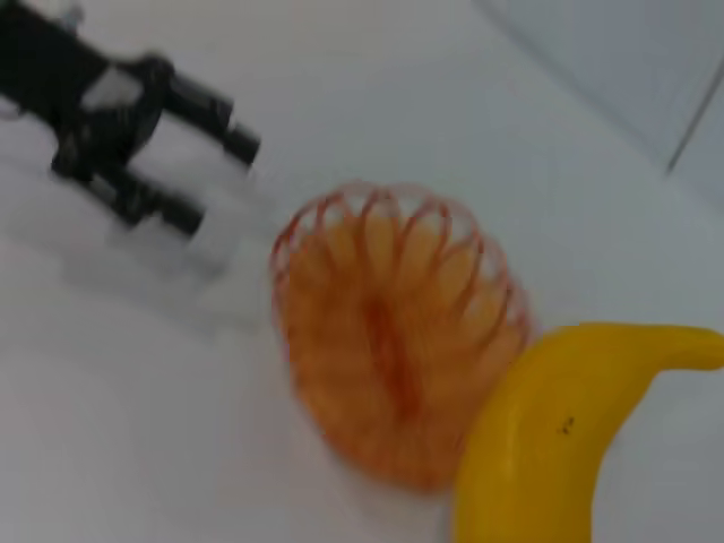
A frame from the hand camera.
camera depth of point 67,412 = 13 inches
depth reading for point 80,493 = 12 inches
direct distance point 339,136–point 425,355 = 8 inches
